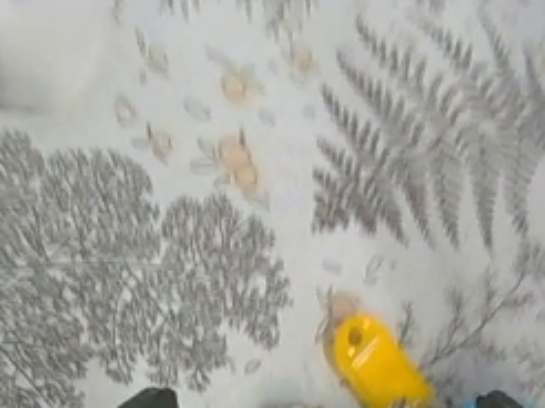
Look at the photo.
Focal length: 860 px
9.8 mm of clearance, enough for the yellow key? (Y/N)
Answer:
N
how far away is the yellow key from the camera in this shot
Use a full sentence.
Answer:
Relative to the camera, the yellow key sits at a depth of 271 mm.
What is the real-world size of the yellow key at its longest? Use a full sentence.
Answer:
The span of the yellow key along its longest direction is 31 mm.
